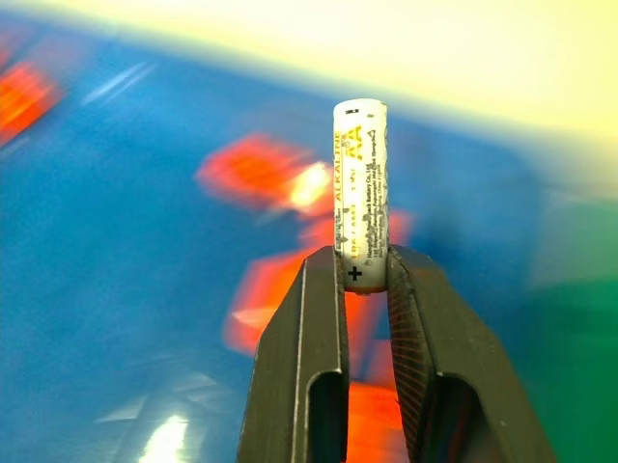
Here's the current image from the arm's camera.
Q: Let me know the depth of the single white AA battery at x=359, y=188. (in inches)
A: The camera is 3.7 inches from the single white AA battery at x=359, y=188.
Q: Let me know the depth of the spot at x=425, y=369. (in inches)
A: The camera is 2.4 inches from the spot at x=425, y=369.
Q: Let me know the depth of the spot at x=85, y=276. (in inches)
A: The camera is 6.6 inches from the spot at x=85, y=276.
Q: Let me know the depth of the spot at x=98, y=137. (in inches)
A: The camera is 7.8 inches from the spot at x=98, y=137.
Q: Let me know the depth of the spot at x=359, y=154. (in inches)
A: The camera is 3.8 inches from the spot at x=359, y=154.
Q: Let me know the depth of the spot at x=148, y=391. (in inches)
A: The camera is 5.6 inches from the spot at x=148, y=391.
